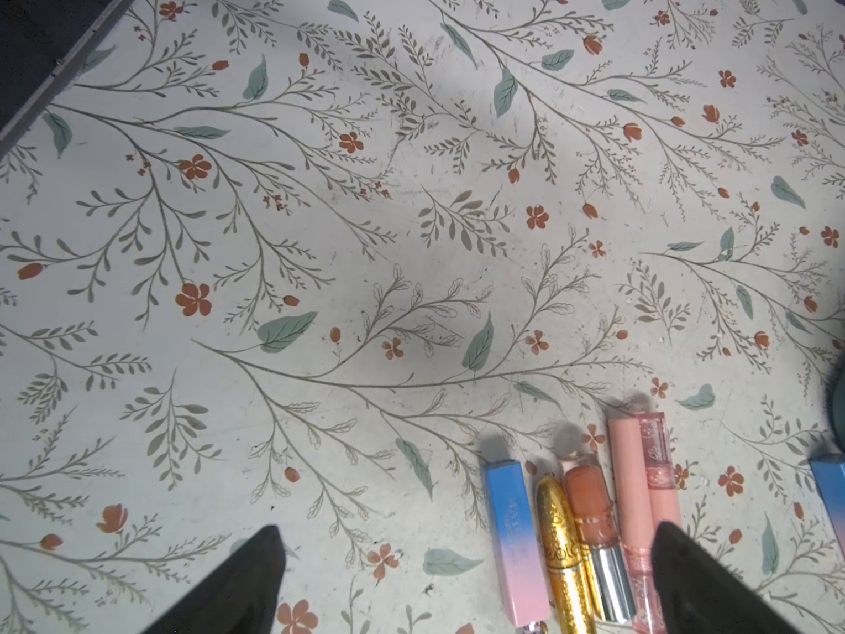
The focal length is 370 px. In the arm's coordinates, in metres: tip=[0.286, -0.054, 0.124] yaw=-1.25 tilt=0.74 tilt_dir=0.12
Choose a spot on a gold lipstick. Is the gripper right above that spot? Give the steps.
Gold lipstick: at (566, 556)
Where the gripper would land: (427, 486)
Error right in the picture ≈ 0.069 m
Error up in the picture ≈ -0.031 m
Picture right, in the arm's axes = (cos(yaw), sin(yaw)) = (cos(-1.25), sin(-1.25)) = (0.315, -0.949)
Picture up, in the arm's axes = (-sin(yaw), cos(yaw)) = (0.949, 0.315)
Move = error right * picture right + error up * picture up = 0.069 * (0.315, -0.949) + (-0.031) * (0.949, 0.315) = (-0.008, -0.075) m
Target = tip + move = (0.286, -0.054) + (-0.008, -0.075) = (0.278, -0.129) m
Length of the move = sqrt((-0.008)^2 + (-0.075)^2) = 0.075 m
Lined up (within 0.02 m)? 0.075 >= 0.02, so no
